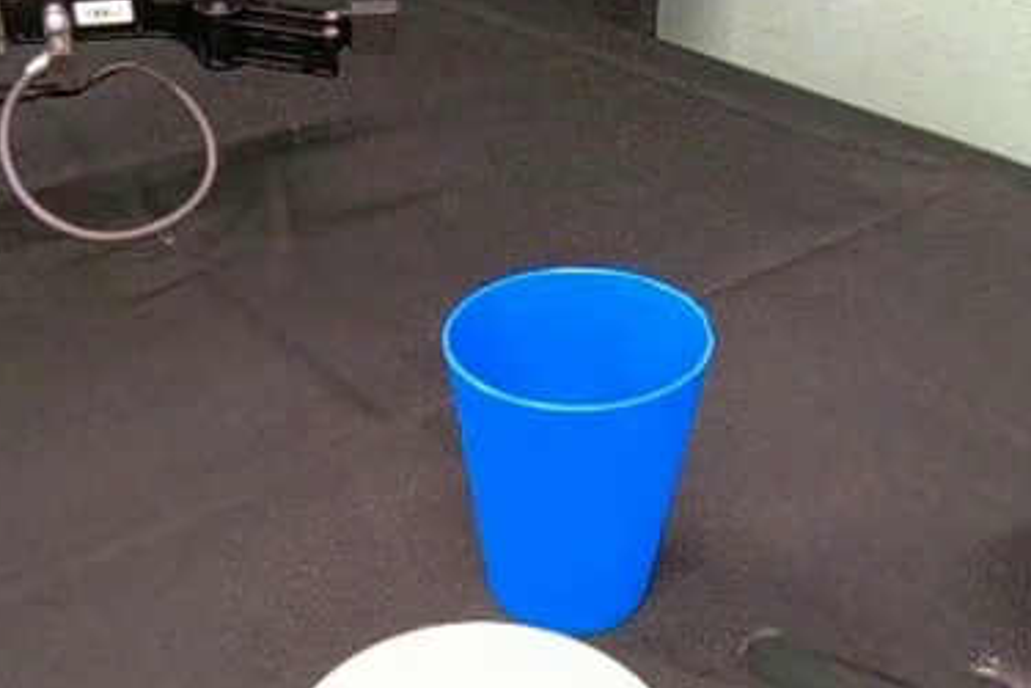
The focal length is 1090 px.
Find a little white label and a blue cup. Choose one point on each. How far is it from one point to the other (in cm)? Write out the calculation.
Little white label: pixel (100, 12), depth: about 40.6 cm
Blue cup: pixel (575, 361), depth: about 29.3 cm
Gap across the image: about 21.6 cm
Depth gap = 40.6 - 29.3 = 11.3 cm
Distance = sqrt(gap across the image^2 + depth gap^2) = sqrt(21.6^2 + 11.3^2) = 24.4 cm
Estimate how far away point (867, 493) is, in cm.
32.9
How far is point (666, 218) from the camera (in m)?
0.48
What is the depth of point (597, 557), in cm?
26.7
